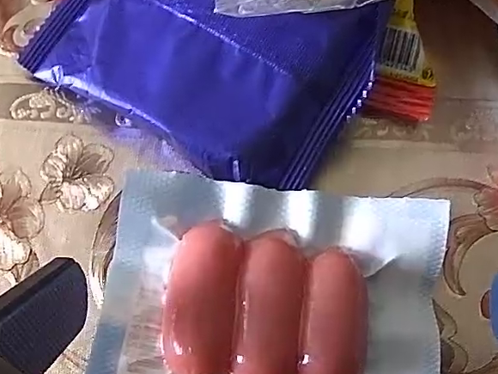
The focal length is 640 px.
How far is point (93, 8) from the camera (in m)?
0.199
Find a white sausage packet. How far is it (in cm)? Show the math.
Pixel: (397, 240)
Opposite edges: (103, 294), (437, 328)
Apparent size = sqrt((437 - 103)**2 + (328 - 294)**2) = 336 px
Actual size ~ 9.0 cm
Depth = focal length * actual size / apparent size = 640 * 9.0 / 336 = 17.1 cm
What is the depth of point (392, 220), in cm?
17.4
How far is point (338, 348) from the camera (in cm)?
15.3
